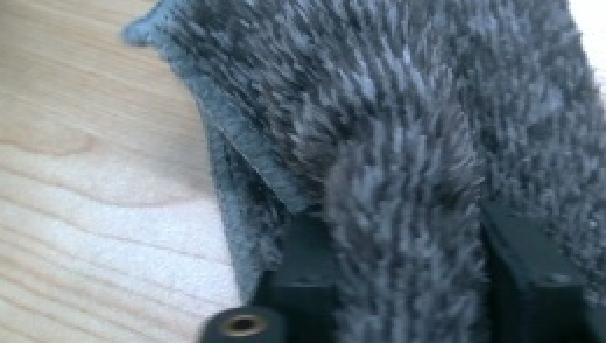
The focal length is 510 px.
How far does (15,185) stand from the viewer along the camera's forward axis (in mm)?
137

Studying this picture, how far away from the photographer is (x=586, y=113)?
0.341 ft

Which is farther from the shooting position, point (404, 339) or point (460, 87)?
point (460, 87)

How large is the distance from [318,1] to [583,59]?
0.217 ft

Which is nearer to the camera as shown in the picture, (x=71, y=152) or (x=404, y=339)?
(x=404, y=339)

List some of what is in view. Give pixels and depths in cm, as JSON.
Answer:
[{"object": "grey cloth", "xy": [397, 85], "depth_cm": 8.7}]

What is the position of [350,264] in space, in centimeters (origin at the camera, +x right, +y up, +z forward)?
(0.7, -1.4, 7.4)

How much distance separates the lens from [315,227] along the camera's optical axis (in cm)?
8.7

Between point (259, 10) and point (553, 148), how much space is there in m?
0.063

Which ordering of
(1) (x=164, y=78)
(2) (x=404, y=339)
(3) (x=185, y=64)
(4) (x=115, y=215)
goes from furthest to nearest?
1. (1) (x=164, y=78)
2. (4) (x=115, y=215)
3. (3) (x=185, y=64)
4. (2) (x=404, y=339)

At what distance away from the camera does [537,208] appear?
0.092 metres

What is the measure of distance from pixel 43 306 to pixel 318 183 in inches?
2.83

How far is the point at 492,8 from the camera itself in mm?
118

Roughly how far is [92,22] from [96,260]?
8.1 centimetres

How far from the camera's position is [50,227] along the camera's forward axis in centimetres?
12.9

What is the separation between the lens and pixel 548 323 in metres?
0.064

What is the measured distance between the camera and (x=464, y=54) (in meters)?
0.112

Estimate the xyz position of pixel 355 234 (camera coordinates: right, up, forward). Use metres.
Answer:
(0.008, -0.010, 0.076)
